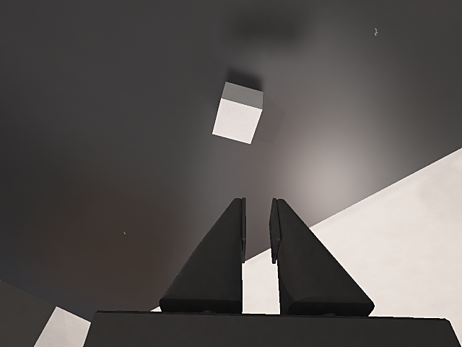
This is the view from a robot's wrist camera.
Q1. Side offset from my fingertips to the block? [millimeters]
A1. left: 8 mm

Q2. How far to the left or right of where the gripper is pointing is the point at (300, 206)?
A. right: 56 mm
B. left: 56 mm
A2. A.

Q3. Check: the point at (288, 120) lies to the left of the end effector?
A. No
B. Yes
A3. A.

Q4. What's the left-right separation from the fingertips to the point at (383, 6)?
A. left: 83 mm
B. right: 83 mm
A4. B.

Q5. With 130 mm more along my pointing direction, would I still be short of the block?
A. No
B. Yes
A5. A.

